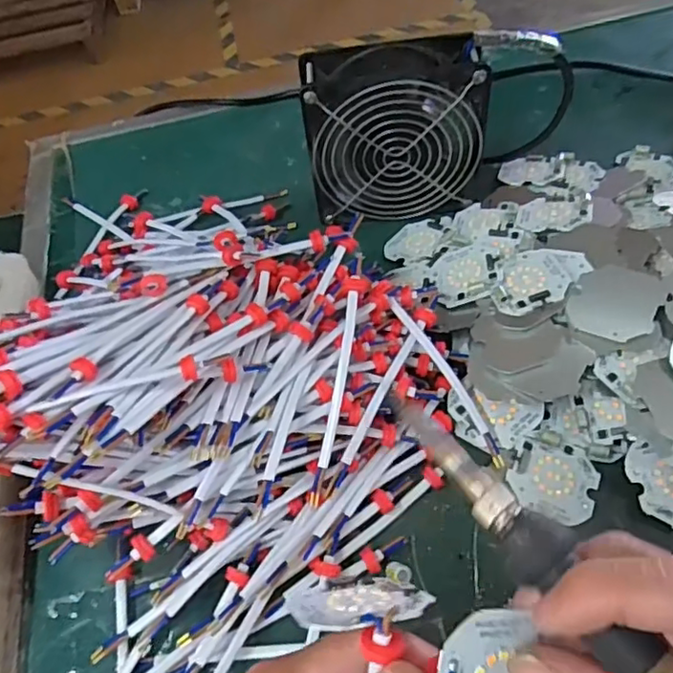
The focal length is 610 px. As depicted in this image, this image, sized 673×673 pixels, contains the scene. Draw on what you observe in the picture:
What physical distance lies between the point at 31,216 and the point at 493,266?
38.1 centimetres

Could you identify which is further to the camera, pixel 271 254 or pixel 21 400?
pixel 271 254

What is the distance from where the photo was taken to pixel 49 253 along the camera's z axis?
0.477 m

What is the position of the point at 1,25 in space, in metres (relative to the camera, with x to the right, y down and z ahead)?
(-1.183, -1.098, 2.137)

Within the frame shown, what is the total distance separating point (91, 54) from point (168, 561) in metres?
2.083

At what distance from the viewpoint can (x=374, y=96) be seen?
38.1cm

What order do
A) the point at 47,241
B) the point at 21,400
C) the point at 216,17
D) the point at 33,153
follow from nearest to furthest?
1. the point at 21,400
2. the point at 47,241
3. the point at 33,153
4. the point at 216,17

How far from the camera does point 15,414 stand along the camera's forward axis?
268 millimetres

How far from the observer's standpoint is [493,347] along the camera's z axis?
1.171ft

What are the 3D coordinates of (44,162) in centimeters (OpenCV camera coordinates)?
(-26.2, -15.6, 54.4)

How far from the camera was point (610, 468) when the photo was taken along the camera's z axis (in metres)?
0.333

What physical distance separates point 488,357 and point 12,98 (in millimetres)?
2119

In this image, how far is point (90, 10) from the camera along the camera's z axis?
6.922ft

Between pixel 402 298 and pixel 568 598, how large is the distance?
0.219 metres

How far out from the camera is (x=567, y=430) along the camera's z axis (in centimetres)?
35.1

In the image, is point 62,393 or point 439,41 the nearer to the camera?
point 62,393

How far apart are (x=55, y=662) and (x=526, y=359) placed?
29.8 centimetres

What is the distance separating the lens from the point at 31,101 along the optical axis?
1.956 meters

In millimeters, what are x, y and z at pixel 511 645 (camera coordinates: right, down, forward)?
(54, 96, 187)

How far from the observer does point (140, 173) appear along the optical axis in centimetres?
52.8

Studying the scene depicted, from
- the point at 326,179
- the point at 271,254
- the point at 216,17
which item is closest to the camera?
the point at 271,254

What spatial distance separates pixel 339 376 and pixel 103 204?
0.294 metres

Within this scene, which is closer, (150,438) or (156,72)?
(150,438)
